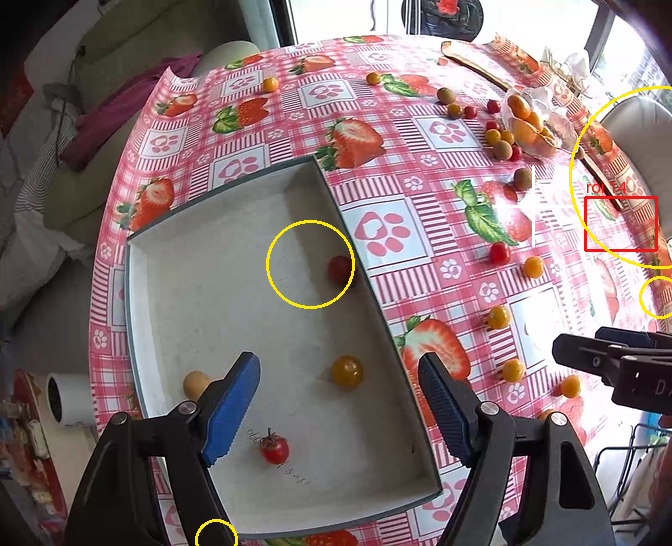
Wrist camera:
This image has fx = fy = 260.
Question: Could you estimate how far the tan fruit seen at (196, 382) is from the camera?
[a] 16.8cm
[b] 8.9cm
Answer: a

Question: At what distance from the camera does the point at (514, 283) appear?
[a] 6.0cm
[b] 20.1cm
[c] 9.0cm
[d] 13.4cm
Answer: b

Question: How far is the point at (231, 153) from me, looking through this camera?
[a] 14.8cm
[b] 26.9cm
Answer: b

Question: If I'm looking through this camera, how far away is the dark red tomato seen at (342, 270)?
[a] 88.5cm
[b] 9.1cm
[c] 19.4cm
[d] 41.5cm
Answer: c

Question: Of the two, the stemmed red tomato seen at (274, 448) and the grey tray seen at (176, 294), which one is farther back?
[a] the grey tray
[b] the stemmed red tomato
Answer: a

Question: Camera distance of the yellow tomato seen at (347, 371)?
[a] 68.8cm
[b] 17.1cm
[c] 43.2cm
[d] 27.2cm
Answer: b

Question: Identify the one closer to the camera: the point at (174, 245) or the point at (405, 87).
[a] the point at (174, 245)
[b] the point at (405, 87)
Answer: a

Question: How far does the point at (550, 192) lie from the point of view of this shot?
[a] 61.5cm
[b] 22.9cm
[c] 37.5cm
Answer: b

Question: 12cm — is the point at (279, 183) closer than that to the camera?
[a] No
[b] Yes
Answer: a

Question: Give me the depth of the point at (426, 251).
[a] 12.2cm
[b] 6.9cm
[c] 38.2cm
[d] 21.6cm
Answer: d

